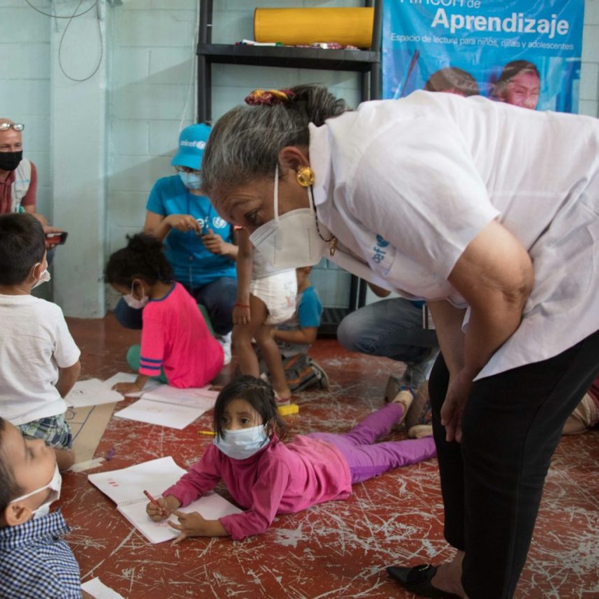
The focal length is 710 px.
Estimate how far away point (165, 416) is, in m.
2.857
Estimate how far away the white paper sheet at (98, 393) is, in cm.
304.3
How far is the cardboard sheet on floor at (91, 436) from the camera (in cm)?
271.1
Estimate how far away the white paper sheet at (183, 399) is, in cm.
308.2
